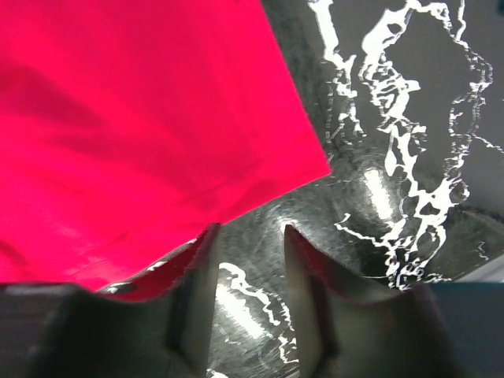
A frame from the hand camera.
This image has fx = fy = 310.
Prompt: In which direction and by how much should the end effector translate sideways to align with the red cloth at pixel column 154, row 124?
Response: 3.9 cm to the left

Prompt: Would a 3 cm advance of the TCP along its approach vector fall short of the red cloth at pixel column 154, row 124? Yes or no?
Response: No

